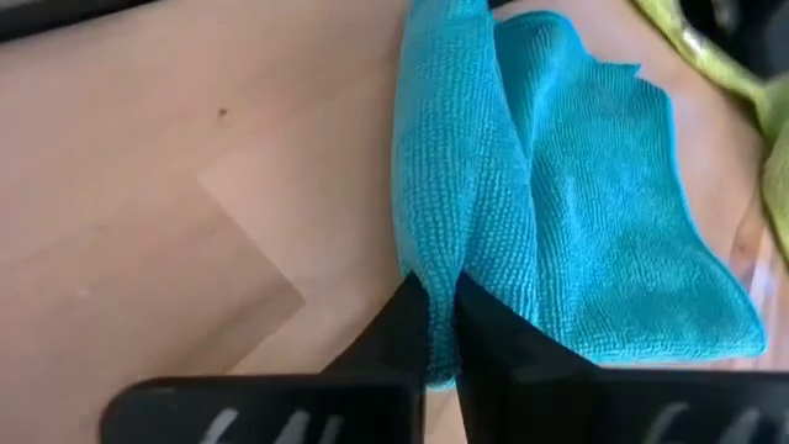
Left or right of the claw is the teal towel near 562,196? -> Right
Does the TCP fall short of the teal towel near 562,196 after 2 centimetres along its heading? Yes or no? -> Yes
